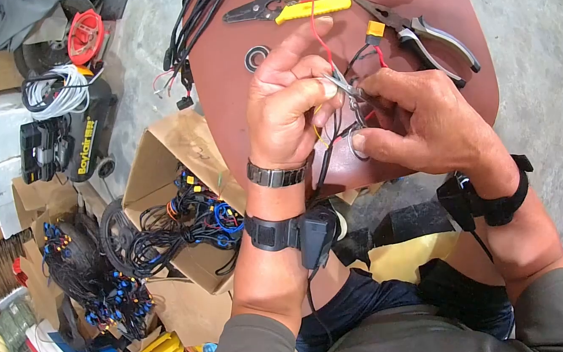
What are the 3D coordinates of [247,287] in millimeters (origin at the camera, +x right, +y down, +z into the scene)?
(-45, 140, 303)

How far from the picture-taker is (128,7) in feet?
2.75

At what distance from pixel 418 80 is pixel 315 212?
163 millimetres

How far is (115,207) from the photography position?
1141 mm

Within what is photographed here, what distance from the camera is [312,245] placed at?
0.875 feet

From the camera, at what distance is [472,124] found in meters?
0.17

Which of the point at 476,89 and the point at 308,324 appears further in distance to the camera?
the point at 308,324

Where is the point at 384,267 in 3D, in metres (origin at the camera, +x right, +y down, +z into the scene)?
(0.223, 0.208, 0.519)

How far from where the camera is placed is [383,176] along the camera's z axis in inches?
11.69

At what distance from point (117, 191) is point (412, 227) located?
135.2 centimetres

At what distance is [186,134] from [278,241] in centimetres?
45.1

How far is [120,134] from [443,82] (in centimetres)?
125.9

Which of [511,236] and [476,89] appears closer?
[511,236]

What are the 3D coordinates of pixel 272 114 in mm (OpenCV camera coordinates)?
(-8, -49, 206)

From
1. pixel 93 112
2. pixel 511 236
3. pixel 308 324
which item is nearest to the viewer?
pixel 511 236

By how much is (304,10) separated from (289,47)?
0.10 m

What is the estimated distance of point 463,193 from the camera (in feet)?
0.77

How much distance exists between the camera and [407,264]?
494 millimetres

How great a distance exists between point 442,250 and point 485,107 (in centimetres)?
35.0

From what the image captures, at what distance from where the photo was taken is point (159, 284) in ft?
3.56

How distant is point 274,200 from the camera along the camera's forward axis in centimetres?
26.2

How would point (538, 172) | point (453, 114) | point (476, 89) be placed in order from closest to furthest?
point (453, 114)
point (476, 89)
point (538, 172)

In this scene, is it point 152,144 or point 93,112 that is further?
point 93,112
